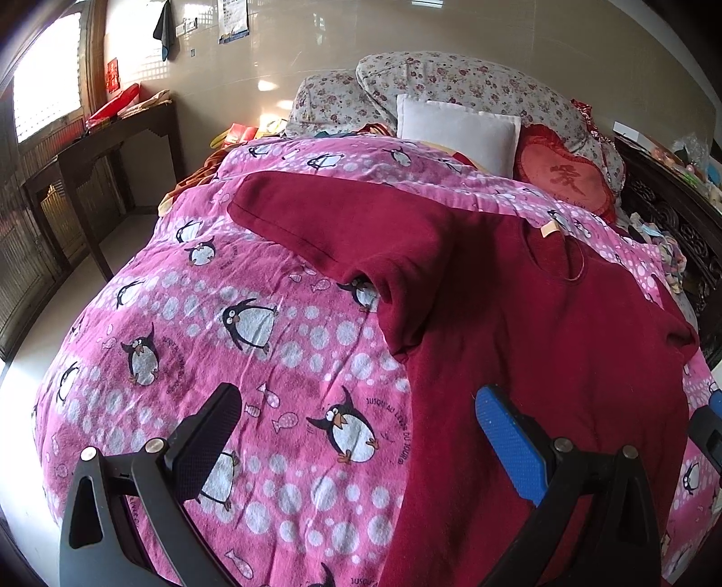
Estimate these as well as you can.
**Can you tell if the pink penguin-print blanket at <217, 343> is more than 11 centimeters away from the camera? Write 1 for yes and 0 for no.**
1

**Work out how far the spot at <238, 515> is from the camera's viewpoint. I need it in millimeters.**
Somewhere near 137 millimeters.

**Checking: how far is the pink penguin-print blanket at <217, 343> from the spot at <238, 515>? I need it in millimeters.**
Estimated: 144 millimeters.

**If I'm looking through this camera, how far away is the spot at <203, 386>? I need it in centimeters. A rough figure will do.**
I'd estimate 20 centimeters.

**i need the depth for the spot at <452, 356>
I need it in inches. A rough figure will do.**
Its depth is about 8 inches.

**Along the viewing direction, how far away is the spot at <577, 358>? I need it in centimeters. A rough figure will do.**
The depth is 20 centimeters.

